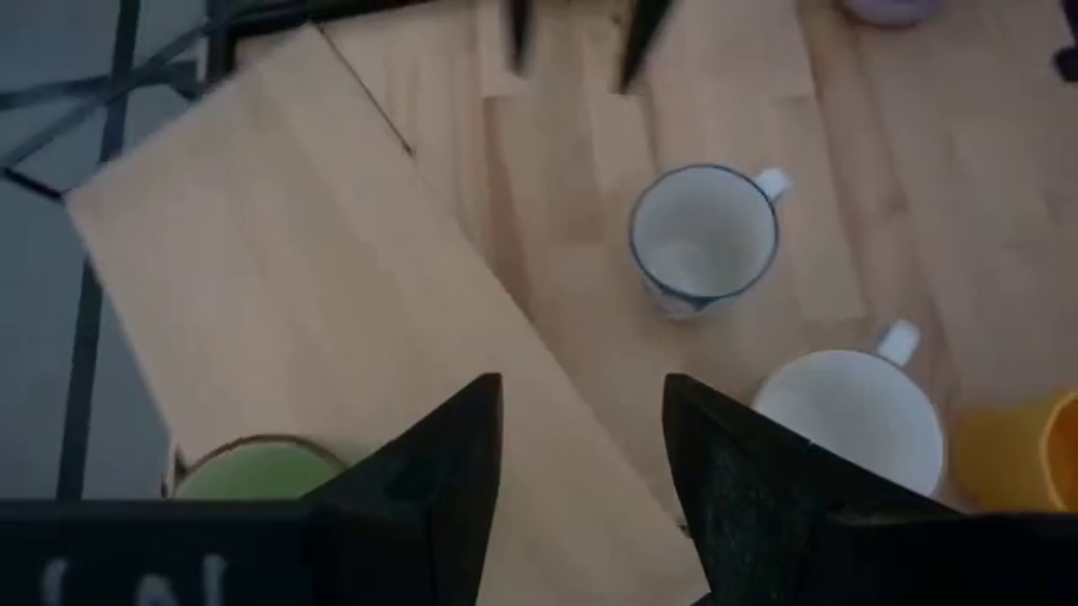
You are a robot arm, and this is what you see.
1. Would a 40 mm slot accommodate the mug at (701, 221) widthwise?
no
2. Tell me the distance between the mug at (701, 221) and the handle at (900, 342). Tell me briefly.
181 mm or so.
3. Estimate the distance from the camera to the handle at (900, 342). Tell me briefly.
Somewhere near 379 mm.
